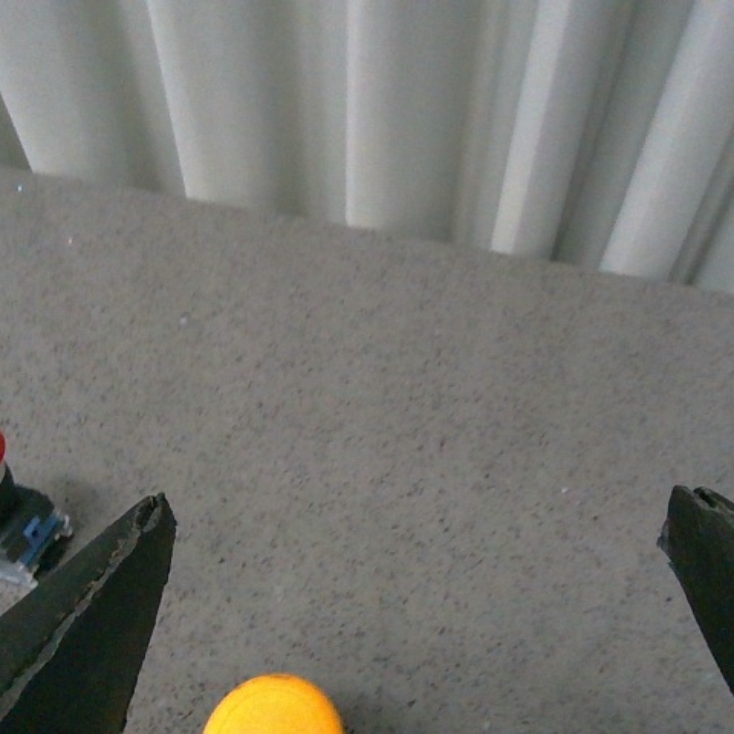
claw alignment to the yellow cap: Left 1.2 in; down 3.6 in.
